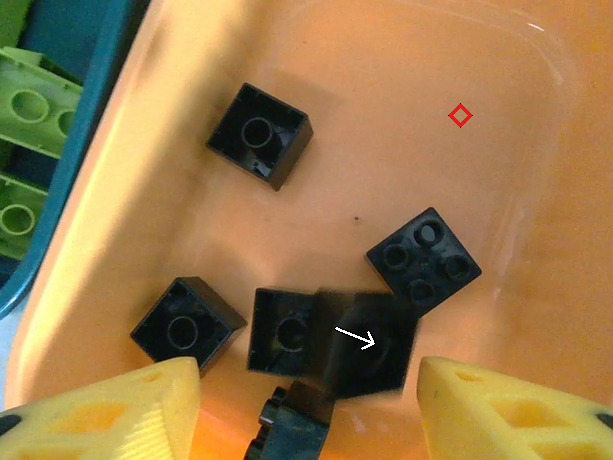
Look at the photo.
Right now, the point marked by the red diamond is 13 cm from the gripper tips.
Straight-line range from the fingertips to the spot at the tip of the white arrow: 3 cm.
